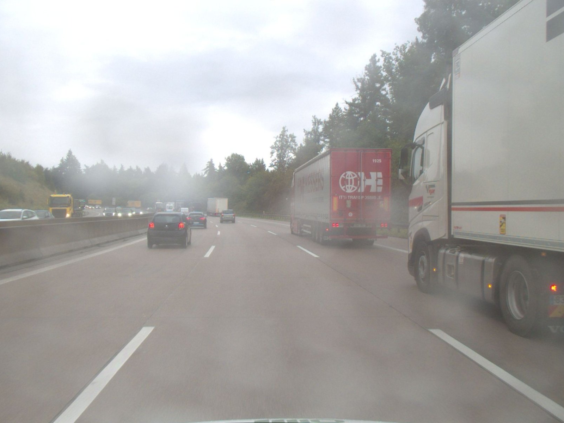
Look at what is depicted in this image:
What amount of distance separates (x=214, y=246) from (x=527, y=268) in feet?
61.6

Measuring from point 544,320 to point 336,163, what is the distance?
16.7 m

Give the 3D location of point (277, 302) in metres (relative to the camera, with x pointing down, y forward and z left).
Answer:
(1.49, 9.82, 0.08)

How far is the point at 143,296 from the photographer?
10.3 metres

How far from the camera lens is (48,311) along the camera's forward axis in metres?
8.68

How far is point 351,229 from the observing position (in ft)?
74.0

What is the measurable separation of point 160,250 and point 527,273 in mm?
16871

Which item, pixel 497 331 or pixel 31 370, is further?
pixel 497 331

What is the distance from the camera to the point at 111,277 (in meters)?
13.2

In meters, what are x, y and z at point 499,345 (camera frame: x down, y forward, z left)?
(1.45, 6.55, -2.48)

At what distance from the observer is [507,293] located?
606 cm

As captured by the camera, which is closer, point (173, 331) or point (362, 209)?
point (173, 331)

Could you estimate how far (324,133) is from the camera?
73.6 feet

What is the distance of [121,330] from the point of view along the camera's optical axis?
7.25m

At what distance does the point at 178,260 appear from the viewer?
17.7 meters

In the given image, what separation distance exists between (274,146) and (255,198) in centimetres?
210

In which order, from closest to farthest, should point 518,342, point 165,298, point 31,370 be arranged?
point 31,370 < point 518,342 < point 165,298

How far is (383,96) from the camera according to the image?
73.0 ft

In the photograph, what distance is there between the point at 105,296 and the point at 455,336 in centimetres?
628

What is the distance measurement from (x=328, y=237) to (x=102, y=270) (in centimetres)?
1014

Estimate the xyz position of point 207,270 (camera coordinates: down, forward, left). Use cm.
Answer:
(147, 1482, 195)

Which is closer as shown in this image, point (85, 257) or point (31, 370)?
point (31, 370)

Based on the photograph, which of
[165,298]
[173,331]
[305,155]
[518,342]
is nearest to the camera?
[518,342]
